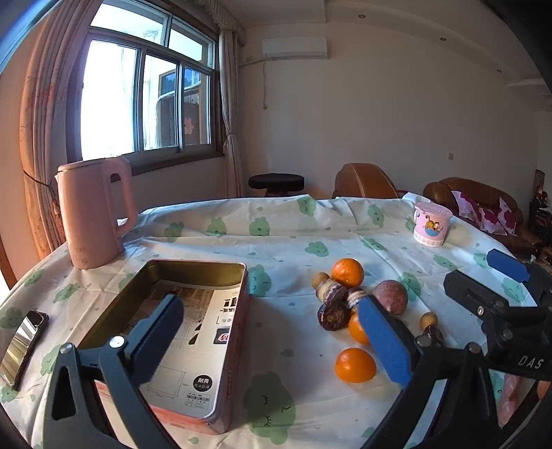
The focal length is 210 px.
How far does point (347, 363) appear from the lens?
0.148 m

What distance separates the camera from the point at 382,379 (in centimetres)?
14.6

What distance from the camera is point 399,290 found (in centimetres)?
20.6

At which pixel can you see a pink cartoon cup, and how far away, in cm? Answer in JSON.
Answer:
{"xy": [431, 225], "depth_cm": 36.9}

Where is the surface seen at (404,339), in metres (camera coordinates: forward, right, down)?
(0.062, 0.052, 0.040)

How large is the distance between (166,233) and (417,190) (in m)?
2.798

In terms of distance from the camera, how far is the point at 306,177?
8.141ft

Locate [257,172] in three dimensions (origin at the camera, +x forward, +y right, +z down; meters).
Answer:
(2.590, -0.162, -0.814)

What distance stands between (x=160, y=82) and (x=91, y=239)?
5.534 feet

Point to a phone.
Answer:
(22,345)

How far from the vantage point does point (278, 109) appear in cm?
221.5

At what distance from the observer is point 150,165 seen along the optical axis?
49.08 inches

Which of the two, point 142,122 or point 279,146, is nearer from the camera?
point 142,122

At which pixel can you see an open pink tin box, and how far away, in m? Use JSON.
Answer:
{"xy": [193, 332], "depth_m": 0.210}

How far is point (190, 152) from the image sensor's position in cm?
176.6

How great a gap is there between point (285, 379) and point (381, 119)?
8.831 ft

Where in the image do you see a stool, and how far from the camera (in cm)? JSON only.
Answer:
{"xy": [276, 182], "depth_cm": 204.2}

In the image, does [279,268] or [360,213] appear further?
[360,213]

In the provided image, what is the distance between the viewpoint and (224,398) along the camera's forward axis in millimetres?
116

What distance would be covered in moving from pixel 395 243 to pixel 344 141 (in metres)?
2.205

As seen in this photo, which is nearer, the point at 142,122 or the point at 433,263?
the point at 433,263

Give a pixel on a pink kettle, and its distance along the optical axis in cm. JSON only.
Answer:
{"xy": [93, 214], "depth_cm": 30.1}
